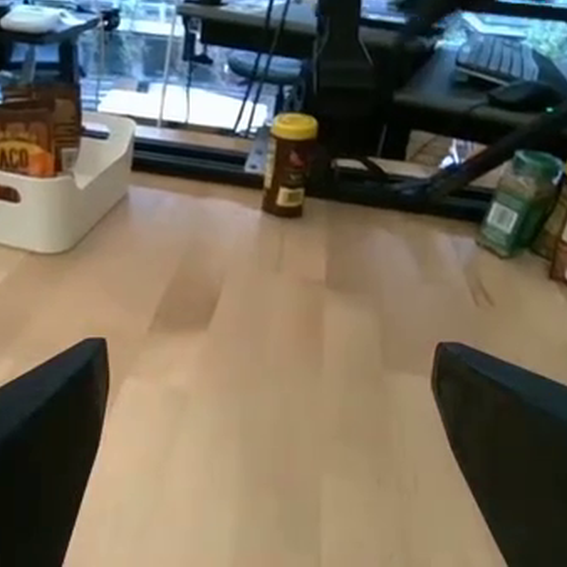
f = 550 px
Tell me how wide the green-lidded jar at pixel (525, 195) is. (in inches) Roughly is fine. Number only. 2
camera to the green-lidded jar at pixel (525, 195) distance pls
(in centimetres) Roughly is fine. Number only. 55
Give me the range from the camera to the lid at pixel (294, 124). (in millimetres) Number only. 570
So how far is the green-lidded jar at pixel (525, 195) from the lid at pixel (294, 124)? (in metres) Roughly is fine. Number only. 0.25
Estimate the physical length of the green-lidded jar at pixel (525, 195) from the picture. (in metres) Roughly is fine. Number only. 0.11
